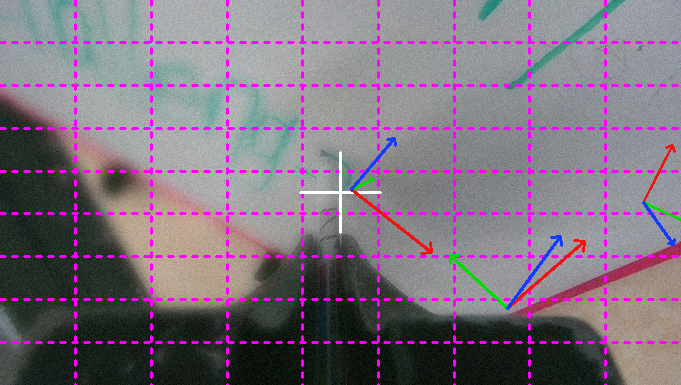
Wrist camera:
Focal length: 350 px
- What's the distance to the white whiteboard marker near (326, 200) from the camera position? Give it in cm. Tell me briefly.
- About 15.0 centimetres from the camera.
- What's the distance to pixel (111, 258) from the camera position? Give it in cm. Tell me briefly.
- The camera is 31.1 centimetres from pixel (111, 258).
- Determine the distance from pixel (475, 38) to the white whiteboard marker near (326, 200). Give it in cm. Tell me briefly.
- Best guess: 8.3 centimetres.
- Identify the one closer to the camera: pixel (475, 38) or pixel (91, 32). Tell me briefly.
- Pixel (475, 38) is closest.
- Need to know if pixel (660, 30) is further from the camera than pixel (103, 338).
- Yes.
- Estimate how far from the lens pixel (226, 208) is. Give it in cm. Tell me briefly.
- 26.4 centimetres from the camera.
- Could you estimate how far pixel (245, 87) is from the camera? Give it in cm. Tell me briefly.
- Around 17.4 centimetres.
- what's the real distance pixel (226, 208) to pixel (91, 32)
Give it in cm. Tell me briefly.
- Somewhere around 13.5 centimetres.
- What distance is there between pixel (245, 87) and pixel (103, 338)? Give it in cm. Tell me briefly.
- It's about 15.9 centimetres.
